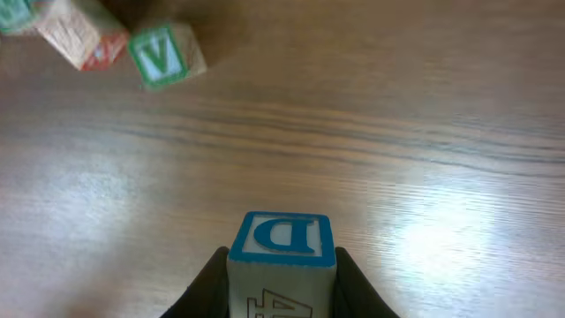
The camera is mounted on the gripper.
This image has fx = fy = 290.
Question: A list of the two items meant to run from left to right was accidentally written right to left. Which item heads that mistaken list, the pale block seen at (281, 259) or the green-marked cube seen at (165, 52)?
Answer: the pale block

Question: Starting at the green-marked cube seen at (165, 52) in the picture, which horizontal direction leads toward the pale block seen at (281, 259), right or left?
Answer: right

